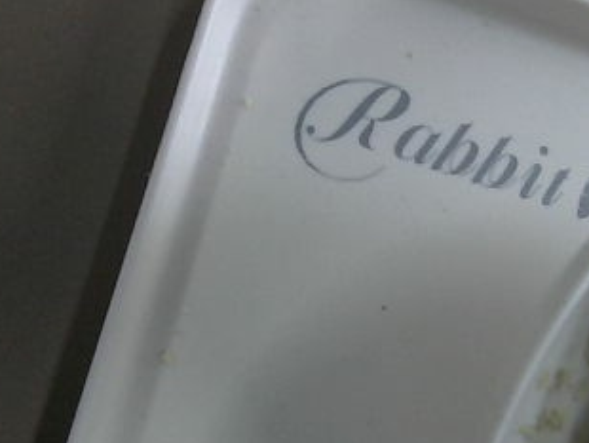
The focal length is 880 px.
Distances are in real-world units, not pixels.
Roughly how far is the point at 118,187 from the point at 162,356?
3.5 cm

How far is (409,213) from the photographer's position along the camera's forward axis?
0.188 meters

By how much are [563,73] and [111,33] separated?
103 mm

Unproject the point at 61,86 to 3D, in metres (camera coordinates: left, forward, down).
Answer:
(0.047, 0.182, -0.027)

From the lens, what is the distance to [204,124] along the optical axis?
18.5 centimetres

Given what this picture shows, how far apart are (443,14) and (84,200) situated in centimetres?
9.0

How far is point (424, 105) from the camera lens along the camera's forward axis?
0.637 ft

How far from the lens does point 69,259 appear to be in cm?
17.8

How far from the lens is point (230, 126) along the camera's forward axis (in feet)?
0.611

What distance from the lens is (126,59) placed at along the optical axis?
0.185m

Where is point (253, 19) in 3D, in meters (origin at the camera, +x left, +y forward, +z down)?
(0.009, 0.190, -0.043)

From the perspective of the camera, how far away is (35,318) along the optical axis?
176 millimetres

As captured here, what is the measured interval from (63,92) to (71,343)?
5.0 cm

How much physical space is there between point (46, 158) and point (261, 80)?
0.046 metres

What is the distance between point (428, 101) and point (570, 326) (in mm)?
63

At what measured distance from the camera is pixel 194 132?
0.183 metres

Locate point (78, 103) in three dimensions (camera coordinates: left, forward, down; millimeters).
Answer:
(43, 182, -24)

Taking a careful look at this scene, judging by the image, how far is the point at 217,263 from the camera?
0.596ft
